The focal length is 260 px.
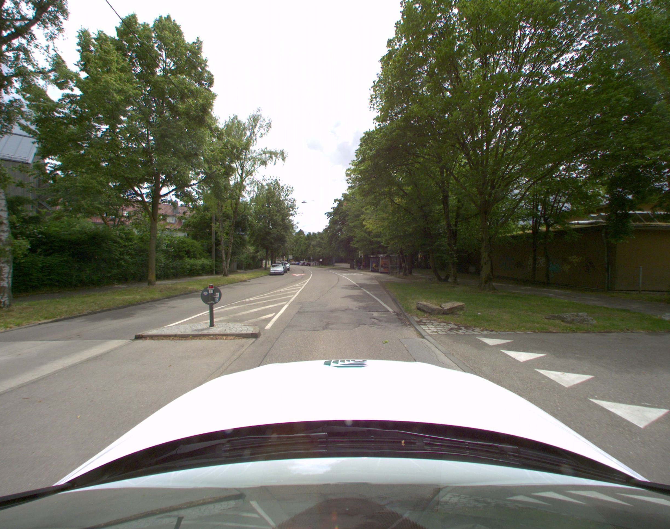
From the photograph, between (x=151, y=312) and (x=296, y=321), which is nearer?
(x=296, y=321)

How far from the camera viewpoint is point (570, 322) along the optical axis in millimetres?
6145

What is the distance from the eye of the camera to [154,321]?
23.5 ft

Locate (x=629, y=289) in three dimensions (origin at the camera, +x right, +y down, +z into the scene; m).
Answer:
(16.64, 1.37, 14.51)

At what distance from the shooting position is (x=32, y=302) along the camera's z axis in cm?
888

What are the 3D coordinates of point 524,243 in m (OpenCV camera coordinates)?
(14.18, -1.55, 19.30)

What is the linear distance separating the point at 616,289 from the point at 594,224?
5348 mm

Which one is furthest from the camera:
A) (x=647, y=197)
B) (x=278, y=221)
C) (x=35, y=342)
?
(x=278, y=221)

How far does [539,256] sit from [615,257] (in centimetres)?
572

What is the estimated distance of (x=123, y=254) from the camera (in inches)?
623

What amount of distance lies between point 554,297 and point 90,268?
21.6 m

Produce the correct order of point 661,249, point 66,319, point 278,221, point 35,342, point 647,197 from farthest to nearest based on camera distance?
point 278,221 → point 661,249 → point 647,197 → point 66,319 → point 35,342

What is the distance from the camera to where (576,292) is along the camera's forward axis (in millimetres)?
13280

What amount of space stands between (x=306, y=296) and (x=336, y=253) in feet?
163

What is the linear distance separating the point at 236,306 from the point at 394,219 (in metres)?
15.4

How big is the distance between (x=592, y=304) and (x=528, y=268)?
14.3 meters

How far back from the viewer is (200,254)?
26316 millimetres

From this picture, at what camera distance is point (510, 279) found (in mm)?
21734

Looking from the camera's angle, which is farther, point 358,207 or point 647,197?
point 358,207

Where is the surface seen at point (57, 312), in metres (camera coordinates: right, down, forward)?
(-7.65, 1.32, 7.53)

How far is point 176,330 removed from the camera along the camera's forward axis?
5.65 meters

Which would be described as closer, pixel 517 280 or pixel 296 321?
pixel 296 321

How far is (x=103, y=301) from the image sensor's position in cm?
935
